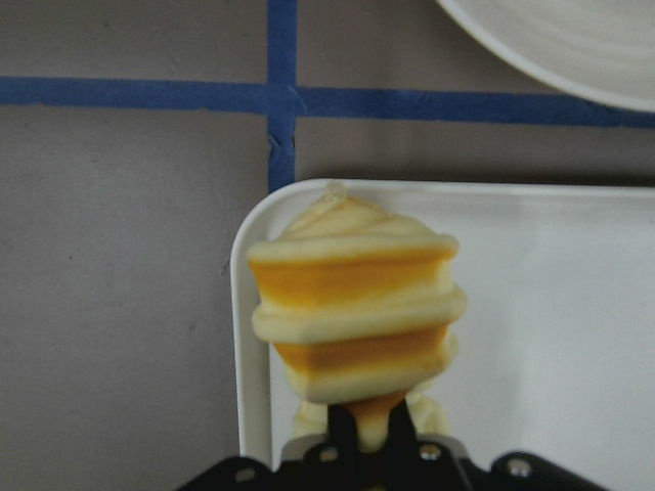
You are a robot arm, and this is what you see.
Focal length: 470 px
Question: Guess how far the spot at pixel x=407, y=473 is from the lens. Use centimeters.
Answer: 10.8

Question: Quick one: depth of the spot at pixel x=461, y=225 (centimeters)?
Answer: 17.5

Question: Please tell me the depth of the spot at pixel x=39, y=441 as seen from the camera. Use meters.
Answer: 0.222

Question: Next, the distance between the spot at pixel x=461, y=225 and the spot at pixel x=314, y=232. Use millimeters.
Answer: 72

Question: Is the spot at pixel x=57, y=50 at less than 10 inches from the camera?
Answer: Yes

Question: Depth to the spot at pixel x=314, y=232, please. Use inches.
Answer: 4.9

